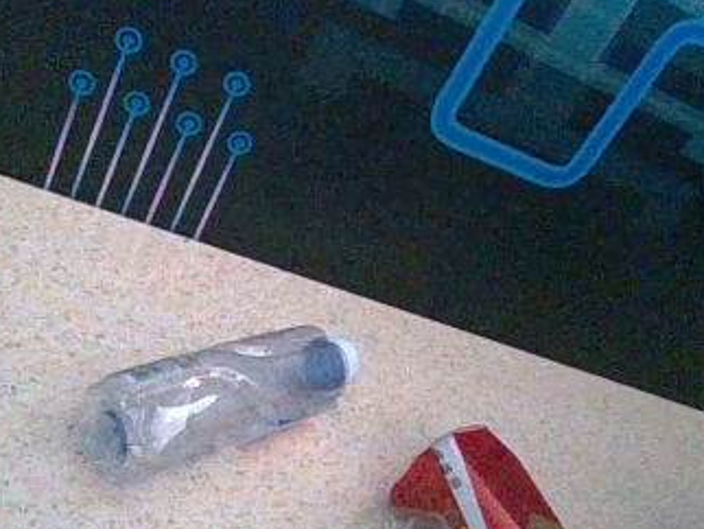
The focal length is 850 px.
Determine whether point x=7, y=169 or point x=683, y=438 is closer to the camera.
point x=7, y=169
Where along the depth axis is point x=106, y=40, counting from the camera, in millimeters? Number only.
533
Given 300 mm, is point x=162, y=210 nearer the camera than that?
no
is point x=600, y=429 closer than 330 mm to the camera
no
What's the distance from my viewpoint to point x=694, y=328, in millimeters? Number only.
735
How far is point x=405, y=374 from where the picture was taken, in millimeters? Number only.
616
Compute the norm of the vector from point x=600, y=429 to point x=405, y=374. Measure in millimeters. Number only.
183
